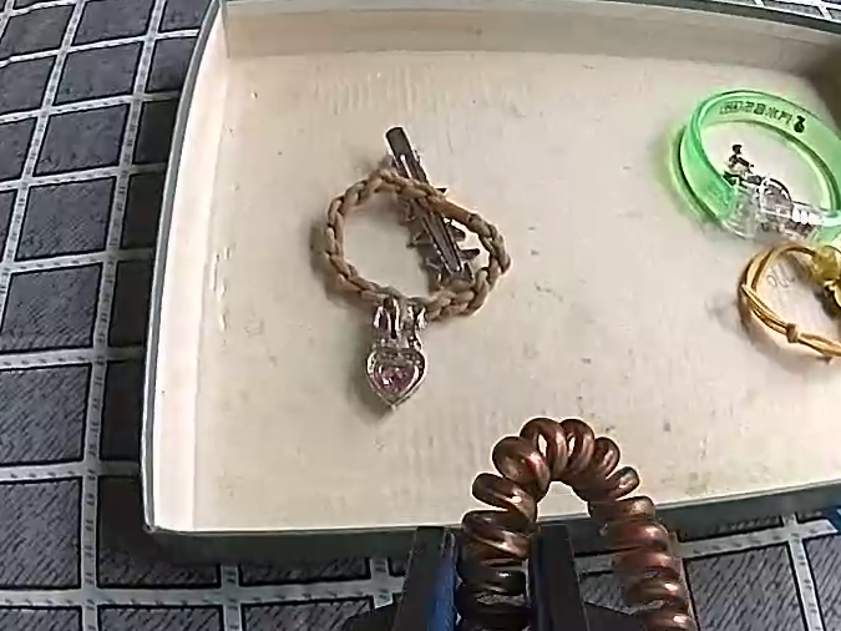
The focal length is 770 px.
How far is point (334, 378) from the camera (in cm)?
22.8
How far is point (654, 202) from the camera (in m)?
0.274
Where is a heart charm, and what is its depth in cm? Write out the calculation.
Location: (399, 357)
Edge pixels: (394, 297), (394, 405)
Span in pixels = 405 - 297 = 108 px
Real span ≈ 3.2 cm
Depth = focal length * real span / span in pixels = 770 * 3.2 / 108 = 22.8 cm
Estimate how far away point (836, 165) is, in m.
0.289
